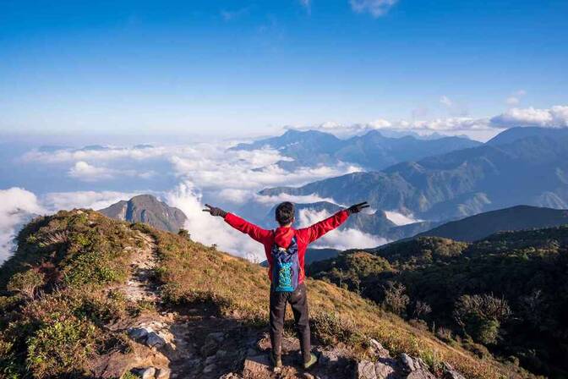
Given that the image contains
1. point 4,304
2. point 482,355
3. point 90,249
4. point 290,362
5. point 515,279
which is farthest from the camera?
point 515,279

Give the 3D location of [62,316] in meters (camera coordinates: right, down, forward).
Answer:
(-5.13, 2.95, 7.23)

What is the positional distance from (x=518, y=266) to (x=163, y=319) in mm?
48203

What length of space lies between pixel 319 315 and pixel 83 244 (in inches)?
464

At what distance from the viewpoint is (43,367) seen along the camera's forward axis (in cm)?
596

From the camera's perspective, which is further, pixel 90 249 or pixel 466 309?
pixel 466 309

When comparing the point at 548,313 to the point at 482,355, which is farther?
the point at 548,313

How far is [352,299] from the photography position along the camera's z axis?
28594 millimetres

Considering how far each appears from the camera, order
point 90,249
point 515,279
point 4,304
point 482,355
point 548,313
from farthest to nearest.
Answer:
point 515,279
point 548,313
point 482,355
point 90,249
point 4,304

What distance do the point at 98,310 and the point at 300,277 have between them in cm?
564

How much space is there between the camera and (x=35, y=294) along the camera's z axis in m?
10.6

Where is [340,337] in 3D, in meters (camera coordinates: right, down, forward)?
(1.22, 3.21, 6.74)

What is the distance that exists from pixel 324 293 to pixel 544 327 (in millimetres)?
20744

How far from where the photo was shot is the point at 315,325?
7.14 m

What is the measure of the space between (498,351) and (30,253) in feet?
110

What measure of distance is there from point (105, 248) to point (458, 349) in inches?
873

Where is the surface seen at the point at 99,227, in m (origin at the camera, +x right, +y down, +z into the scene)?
(-9.63, 1.96, 16.23)

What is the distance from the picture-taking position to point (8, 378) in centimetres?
592

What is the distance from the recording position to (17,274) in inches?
473

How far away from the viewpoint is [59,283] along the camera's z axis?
1091cm

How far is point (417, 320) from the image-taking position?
29.6 m

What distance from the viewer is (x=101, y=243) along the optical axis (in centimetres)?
1410

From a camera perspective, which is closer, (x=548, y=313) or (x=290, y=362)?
(x=290, y=362)
